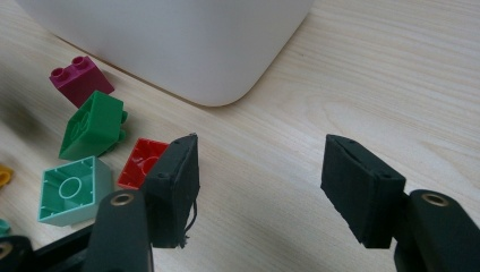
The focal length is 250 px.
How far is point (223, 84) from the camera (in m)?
0.159
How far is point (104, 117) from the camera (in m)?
0.157
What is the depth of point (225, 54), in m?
0.140
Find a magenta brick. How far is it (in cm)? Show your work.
Location: (77, 79)
Opposite edges: (64, 95), (97, 69)
Span in pixels = sqrt((97 - 64)^2 + (95 - 69)^2) = 42 px
Physical span: about 3.0 cm
Distance from the camera = focal length * physical span / span in pixels = 250 * 3.0 / 42 = 17.9 cm
